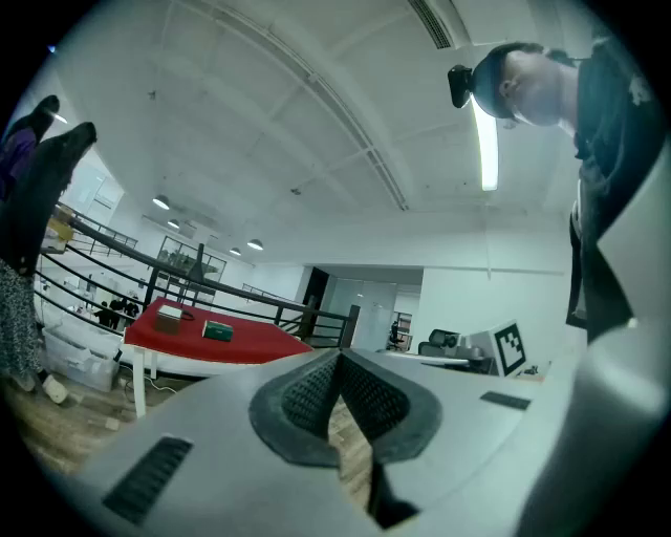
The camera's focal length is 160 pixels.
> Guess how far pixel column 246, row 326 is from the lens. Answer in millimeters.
1254 mm
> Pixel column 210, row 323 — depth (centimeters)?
74.9 cm
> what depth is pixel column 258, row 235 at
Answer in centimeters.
659.6 cm
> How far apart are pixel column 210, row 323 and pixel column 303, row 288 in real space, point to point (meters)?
4.475 m
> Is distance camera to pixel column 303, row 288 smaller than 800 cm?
Yes
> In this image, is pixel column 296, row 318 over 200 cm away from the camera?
Yes
